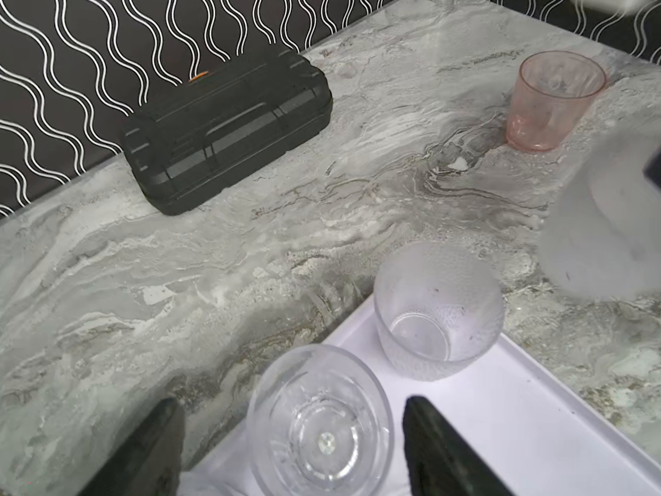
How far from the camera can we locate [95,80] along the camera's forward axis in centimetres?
42.4

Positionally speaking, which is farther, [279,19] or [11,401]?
[279,19]

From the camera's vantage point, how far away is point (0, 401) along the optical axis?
0.314m

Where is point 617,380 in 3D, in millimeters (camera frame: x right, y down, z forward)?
(212, 91, 300)

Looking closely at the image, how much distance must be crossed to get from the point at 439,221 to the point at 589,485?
212 mm

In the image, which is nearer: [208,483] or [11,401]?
[208,483]

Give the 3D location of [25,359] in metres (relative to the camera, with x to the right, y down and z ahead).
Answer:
(-0.298, 0.102, 0.331)

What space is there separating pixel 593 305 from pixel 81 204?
1.817ft

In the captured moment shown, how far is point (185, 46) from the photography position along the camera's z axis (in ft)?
1.541

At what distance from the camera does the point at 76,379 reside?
32.0 cm

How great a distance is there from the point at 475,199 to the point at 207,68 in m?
0.413

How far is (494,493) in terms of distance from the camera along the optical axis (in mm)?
69

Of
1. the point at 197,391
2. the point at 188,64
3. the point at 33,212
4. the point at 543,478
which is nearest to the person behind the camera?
the point at 543,478

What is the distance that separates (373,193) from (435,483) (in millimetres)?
335

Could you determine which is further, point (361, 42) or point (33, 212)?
point (361, 42)

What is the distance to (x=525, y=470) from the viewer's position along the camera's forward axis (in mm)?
274

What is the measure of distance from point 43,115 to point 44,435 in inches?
13.78

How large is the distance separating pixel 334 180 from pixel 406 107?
0.146 m

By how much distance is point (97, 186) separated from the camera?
438 mm

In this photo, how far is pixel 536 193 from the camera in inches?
15.18

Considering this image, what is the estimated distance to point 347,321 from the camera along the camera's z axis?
319 mm

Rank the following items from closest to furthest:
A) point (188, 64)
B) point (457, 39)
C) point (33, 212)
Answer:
point (33, 212), point (188, 64), point (457, 39)

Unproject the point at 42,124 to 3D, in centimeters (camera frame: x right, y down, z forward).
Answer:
(-37.3, -14.9, 41.6)
